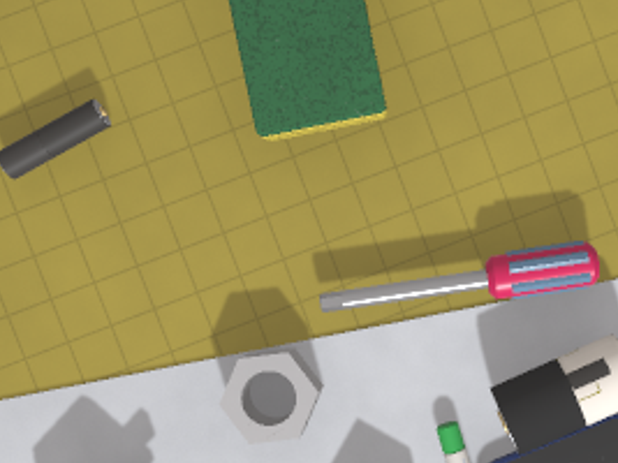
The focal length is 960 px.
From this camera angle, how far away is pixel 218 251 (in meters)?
0.458

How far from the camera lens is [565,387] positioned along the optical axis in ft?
1.324

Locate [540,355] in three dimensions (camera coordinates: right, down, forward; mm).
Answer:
(107, 57, 436)

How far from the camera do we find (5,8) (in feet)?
1.548

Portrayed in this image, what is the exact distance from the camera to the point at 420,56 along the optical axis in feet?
1.467

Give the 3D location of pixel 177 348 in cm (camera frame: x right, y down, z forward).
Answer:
(-6.0, 5.5, 45.9)

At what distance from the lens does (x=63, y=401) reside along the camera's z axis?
1.524 ft

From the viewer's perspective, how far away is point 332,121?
1.401ft

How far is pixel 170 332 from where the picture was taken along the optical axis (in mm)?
460

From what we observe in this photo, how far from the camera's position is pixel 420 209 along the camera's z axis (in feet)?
1.463
